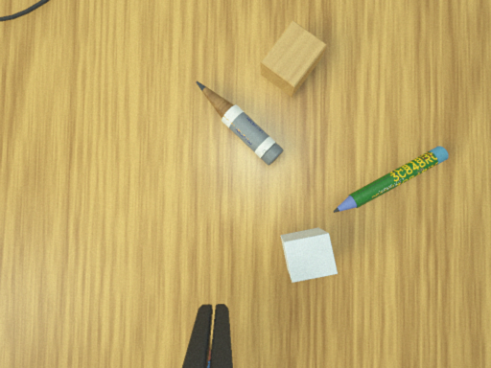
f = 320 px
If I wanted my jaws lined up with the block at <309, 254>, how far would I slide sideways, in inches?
2.2in right, more or less.
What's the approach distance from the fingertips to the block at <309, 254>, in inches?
Still 4.1in.
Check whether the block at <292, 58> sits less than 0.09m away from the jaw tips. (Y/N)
N.
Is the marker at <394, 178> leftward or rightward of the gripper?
Should be right.
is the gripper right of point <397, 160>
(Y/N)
N.
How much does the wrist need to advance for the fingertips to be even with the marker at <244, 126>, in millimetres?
Still 180mm.
